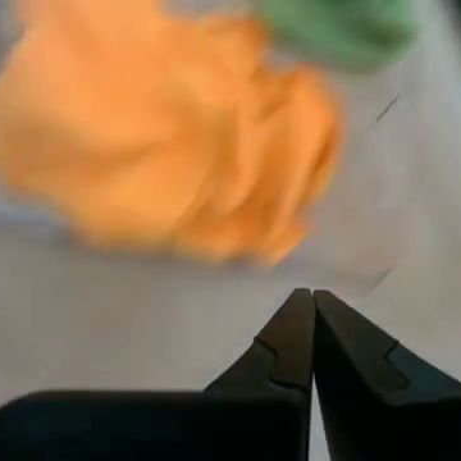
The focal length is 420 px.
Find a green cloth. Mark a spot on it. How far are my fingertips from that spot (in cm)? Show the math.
Where the fingertips would meet: at (315, 302), depth ~ 10.9 cm
Green cloth: at (352, 33), depth ~ 34.5 cm
Forward = object depth - fingertip depth = 34.5 - 10.9 = 23.6 cm
Right of the fingertips ~ 5.4 cm
Down from the fingertips ~ -18.4 cm
Total distance = sqrt(forward**2 + right**2 + down**2) = sqrt(23.6**2 + 5.4**2 + (-18.4)**2) = 30.4 cm
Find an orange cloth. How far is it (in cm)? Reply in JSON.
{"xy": [144, 128], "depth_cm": 20.5}
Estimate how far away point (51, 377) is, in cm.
24.3
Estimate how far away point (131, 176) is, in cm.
20.4
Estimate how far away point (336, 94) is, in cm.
35.1
